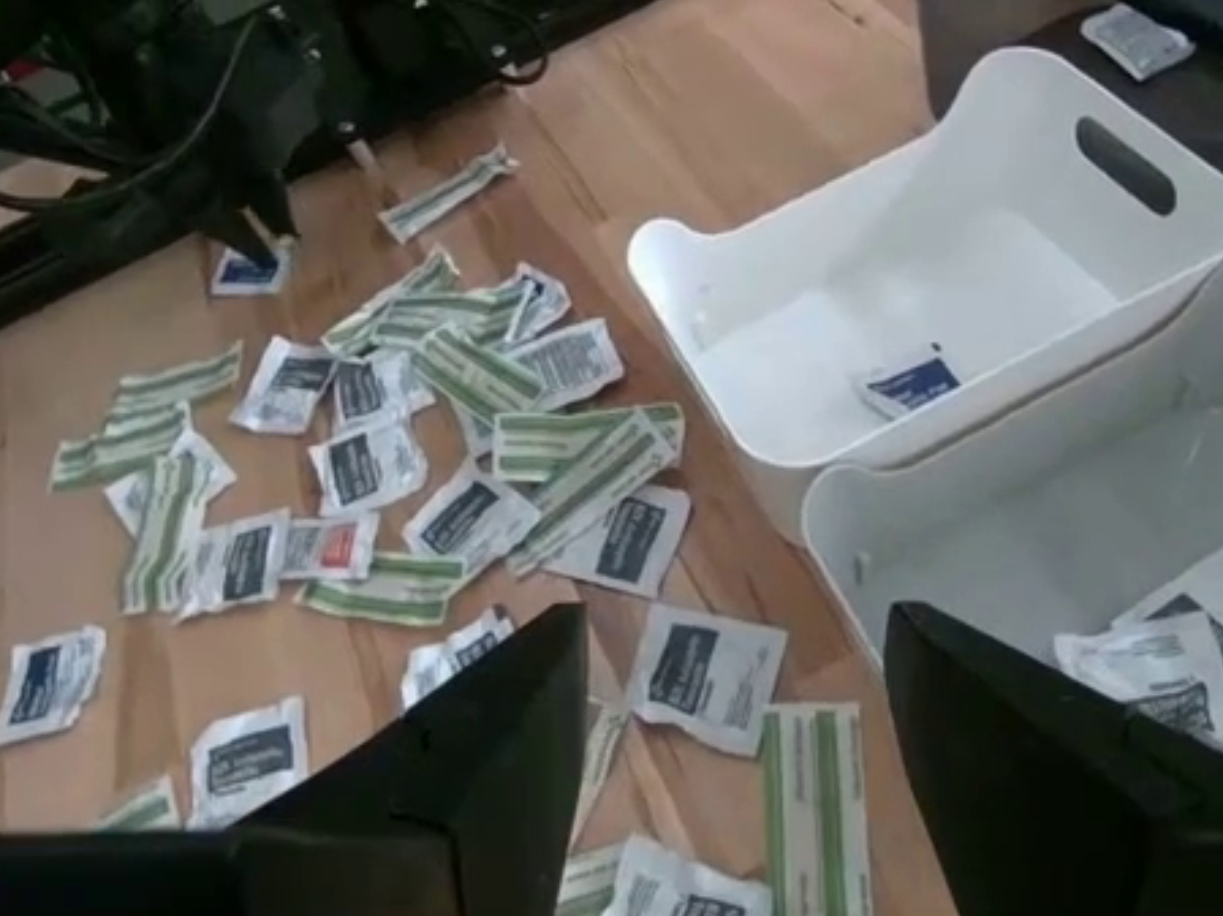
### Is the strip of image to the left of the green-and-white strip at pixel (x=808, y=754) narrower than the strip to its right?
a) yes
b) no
b) no

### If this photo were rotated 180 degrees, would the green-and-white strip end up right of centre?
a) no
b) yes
a) no

